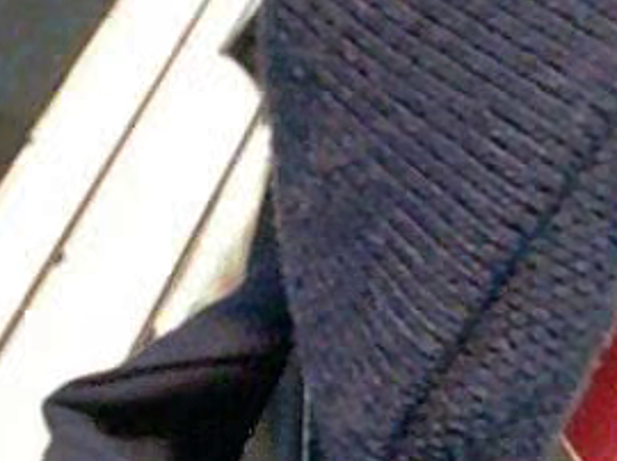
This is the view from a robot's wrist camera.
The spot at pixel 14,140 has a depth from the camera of 999 mm.
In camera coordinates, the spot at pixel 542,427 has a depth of 64 mm.
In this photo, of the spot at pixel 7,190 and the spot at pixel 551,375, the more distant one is the spot at pixel 7,190.
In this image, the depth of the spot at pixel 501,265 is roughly 60 mm.
